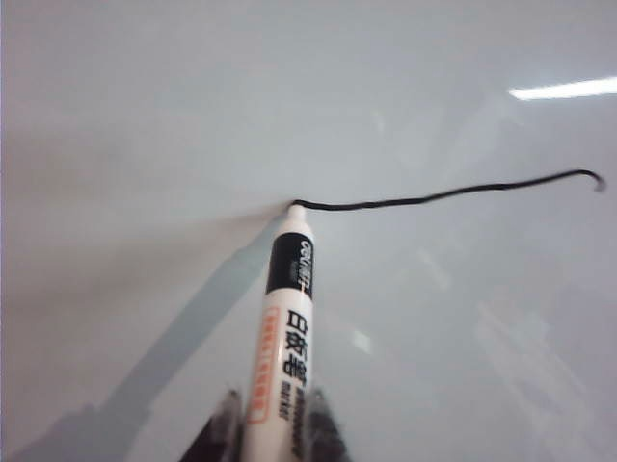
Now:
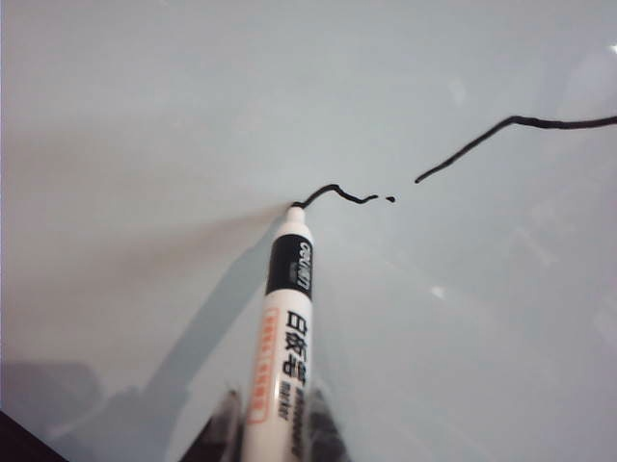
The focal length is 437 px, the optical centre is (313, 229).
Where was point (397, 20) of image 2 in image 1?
[188, 109]
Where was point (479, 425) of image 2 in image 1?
out of view
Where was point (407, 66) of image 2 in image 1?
[198, 149]
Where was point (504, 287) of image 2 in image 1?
hidden
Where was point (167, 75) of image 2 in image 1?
out of view
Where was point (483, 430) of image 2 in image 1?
out of view
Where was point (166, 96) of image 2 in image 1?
out of view
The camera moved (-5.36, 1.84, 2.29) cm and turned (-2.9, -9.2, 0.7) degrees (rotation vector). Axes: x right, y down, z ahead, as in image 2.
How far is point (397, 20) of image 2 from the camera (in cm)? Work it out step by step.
In image 1: (188, 109)
Lens distortion: small
With the camera's turn undone = (188, 109) rotated by (2.9, 9.2, -0.7) degrees = (258, 90)
Disparity in x = 258 − 397 = -139 px
Pixels from centre = 258 − 313 = -55 px
Depth = (focal length × move right − pixels from centre × move ahead) ÷ disparity = (437 × (-5.36) − (-55) × 2.29) ÷ (-139) = (-2342.32 − (-125.95)) ÷ (-139) = -2216.37 ÷ (-139) = 15.9 cm
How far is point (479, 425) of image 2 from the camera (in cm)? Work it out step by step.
In image 1: out of view, so can't triangulate
Estimated depth ≈ 19.7 cm
